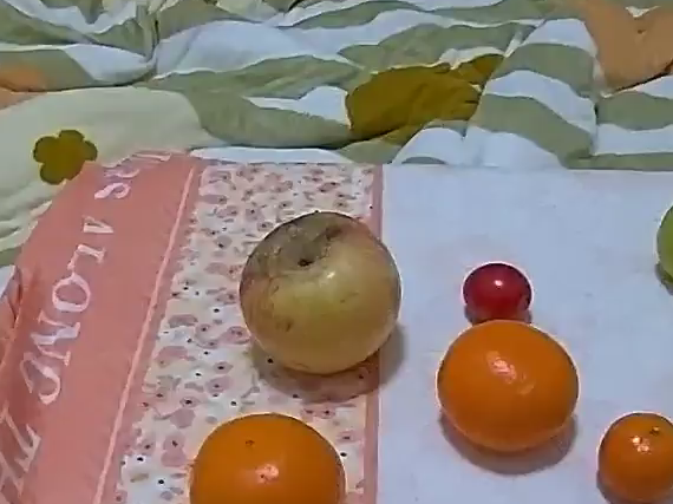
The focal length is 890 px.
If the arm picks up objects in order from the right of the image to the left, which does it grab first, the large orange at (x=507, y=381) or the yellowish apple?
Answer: the large orange
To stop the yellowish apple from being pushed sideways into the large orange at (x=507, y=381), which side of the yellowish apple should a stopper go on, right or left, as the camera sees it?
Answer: right
